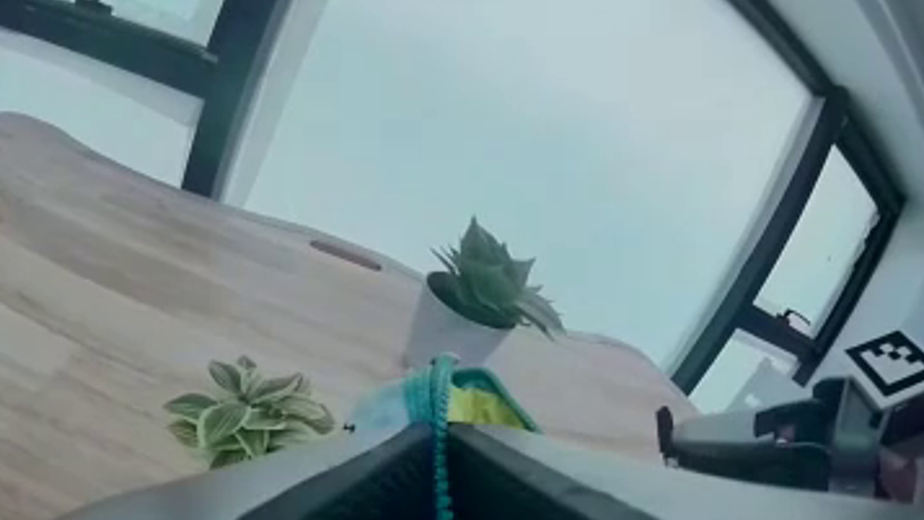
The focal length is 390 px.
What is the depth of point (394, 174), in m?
0.949
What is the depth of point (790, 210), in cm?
105.7
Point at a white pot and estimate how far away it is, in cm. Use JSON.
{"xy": [441, 327], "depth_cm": 37.1}
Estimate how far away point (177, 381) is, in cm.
25.9
